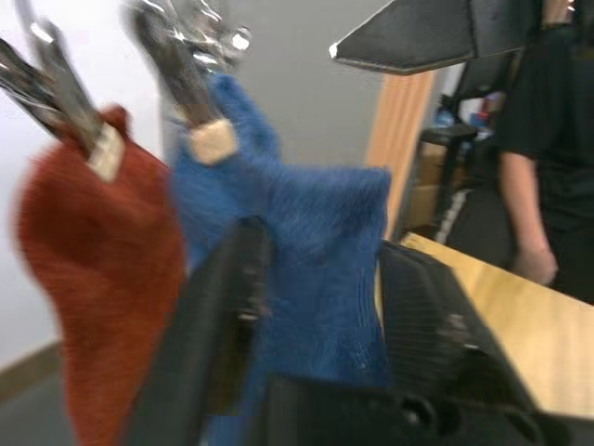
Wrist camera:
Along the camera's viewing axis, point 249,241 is 8.7 centimeters out.
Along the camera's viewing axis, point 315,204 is 9.6 centimeters out.
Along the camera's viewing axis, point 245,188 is 10.1 centimeters out.
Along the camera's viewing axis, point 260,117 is 11.1 centimeters out.
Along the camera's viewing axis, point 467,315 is 7.1 centimeters out.
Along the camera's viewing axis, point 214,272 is 7.2 centimeters out.
